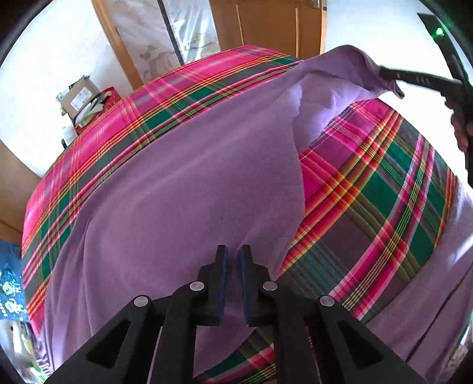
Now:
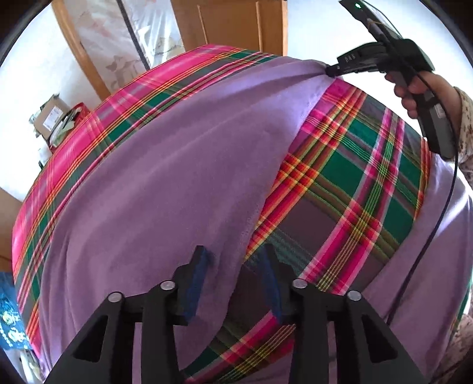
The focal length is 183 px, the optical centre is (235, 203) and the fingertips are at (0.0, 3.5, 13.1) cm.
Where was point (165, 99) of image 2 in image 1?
[209, 94]
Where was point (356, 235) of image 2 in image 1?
[386, 255]
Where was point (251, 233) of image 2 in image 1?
[293, 242]
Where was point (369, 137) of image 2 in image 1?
[404, 162]
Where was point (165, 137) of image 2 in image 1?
[211, 132]
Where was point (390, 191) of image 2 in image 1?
[418, 217]
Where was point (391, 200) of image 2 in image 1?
[418, 225]
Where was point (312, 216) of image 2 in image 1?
[351, 232]
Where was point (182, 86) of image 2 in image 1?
[226, 83]
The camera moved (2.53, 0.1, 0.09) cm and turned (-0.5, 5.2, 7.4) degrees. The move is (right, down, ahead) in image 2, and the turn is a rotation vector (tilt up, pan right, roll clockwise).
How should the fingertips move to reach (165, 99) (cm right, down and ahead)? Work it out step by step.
In image 1: (209, 94)
Lens distortion: too large to triangulate
Depth by eye ≈ 23.0 cm
Right of the camera ≈ -10.7 cm
Down from the camera ≈ -15.8 cm
From the fingertips = (right, down, depth) - fingertips = (-10.7, -15.8, 23.0) - (0.0, 3.5, 13.1) = (-10.7, -19.3, 9.9) cm
Would the fingertips close on that exact spot? no
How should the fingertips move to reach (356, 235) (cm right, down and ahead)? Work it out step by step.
In image 1: (386, 255)
Lens distortion: too large to triangulate
Depth by eye ≈ 12.1 cm
Right of the camera ≈ 9.6 cm
Down from the camera ≈ 2.6 cm
From the fingertips = (right, down, depth) - fingertips = (9.6, 2.6, 12.1) - (0.0, 3.5, 13.1) = (9.6, -0.9, -1.0) cm
Would the fingertips close on that exact spot? no
